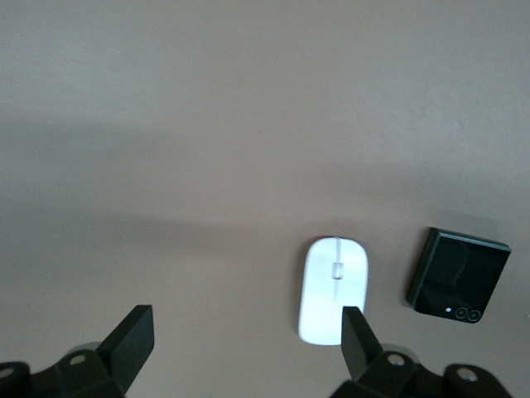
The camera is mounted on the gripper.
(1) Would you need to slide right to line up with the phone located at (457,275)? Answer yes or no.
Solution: yes
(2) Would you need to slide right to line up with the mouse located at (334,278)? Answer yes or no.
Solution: yes
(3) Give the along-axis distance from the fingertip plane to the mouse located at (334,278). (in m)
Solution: Approx. 0.123 metres.
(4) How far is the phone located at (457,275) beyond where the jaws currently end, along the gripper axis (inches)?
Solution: Estimated 5.3 inches.
